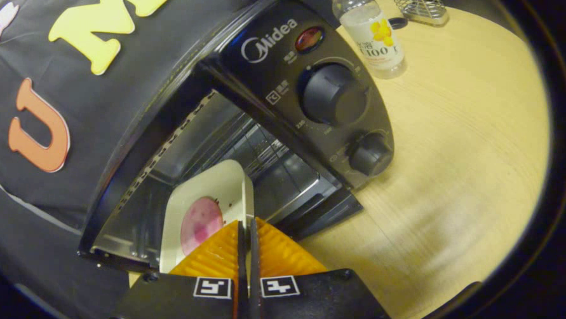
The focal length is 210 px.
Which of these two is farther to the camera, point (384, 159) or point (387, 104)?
point (387, 104)

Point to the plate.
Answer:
(210, 188)

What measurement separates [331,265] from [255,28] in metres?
0.250

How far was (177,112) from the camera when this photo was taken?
0.083 meters

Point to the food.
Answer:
(201,223)

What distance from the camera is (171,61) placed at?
1.247 feet

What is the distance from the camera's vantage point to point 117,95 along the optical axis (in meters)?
0.360

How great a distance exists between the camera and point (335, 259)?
7.99 inches

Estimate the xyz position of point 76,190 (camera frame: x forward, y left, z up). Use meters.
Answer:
(0.370, 0.615, -0.135)

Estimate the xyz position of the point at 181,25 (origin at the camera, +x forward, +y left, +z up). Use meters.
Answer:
(0.333, 0.224, 0.359)

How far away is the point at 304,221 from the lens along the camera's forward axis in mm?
208

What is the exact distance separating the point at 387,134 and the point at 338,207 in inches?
3.64

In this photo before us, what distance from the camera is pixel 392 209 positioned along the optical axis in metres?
0.189

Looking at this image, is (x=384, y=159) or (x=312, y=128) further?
(x=384, y=159)

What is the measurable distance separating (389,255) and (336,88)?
7.54 inches

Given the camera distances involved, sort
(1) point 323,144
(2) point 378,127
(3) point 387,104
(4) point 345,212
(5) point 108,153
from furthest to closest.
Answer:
(5) point 108,153, (3) point 387,104, (4) point 345,212, (2) point 378,127, (1) point 323,144

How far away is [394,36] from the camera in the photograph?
0.637 feet

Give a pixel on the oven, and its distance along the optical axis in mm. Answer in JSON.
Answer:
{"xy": [280, 51], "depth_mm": 80}

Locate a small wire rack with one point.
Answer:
(417, 0)

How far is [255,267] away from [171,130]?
3.48 inches

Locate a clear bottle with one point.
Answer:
(369, 32)

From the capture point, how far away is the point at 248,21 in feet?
0.216
